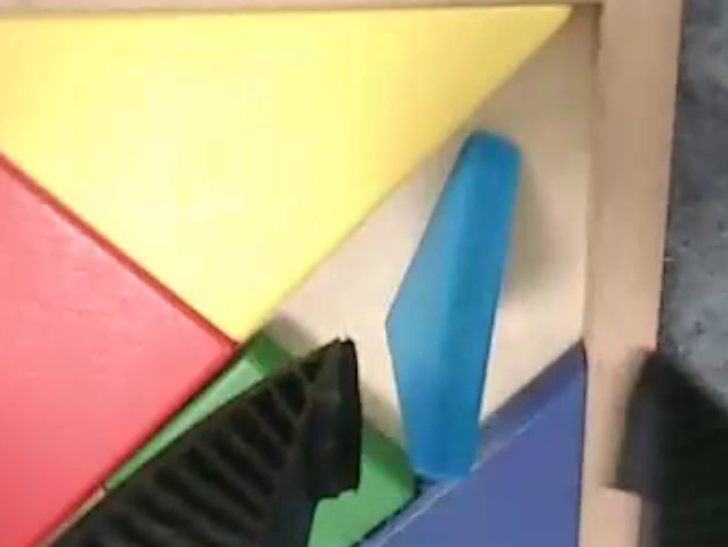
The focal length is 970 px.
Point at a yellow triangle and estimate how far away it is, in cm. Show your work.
Pixel: (225, 145)
Endpoints: (209, 15), (214, 323)
Apparent span = √((214 − 209)² + (323 − 15)²) = 308 px
True span ≈ 4.7 cm
Depth = focal length × true span / apparent span = 970 × 4.7 / 308 = 14.8 cm
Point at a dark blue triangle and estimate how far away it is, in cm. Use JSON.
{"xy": [483, 543], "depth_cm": 16.2}
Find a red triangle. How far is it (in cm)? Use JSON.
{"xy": [61, 356], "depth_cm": 15.3}
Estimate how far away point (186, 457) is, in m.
0.10
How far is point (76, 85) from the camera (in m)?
0.14
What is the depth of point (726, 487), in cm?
10.1
